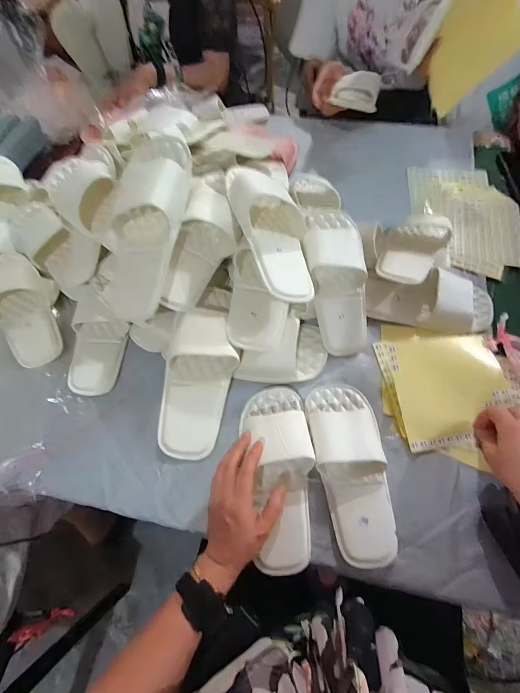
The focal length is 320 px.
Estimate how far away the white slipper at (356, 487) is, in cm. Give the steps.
Opposite edges: (336, 385), (372, 569)
Physical size across the line of sight ≈ 25.6 cm
Apparent size = √((372 − 336)² + (569 − 385)²) = 187 px
Distance from the camera = focal length × physical size / apparent size = 320 × 25.6 / 187 = 43.8 cm
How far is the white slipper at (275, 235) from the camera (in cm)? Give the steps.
Opposite edges: (247, 166), (305, 304)
Physical size across the line of sight ≈ 22.5 cm
Apparent size = √((305 − 247)² + (304 − 166)²) = 150 px
Distance from the camera = focal length × physical size / apparent size = 320 × 22.5 / 150 = 48.0 cm
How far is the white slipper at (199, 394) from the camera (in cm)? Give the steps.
Opposite edges: (216, 310), (173, 458)
Physical size across the line of sight ≈ 23.9 cm
Apparent size = √((216 − 173)² + (458 − 310)²) = 154 px
Distance from the camera = focal length × physical size / apparent size = 320 × 23.9 / 154 = 49.7 cm
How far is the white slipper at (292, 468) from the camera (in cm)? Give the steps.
Opposite edges: (271, 387), (293, 575)
Physical size across the line of sight ≈ 26.0 cm
Apparent size = √((293 − 271)² + (575 − 387)²) = 189 px
Distance from the camera = focal length × physical size / apparent size = 320 × 26.0 / 189 = 44.0 cm
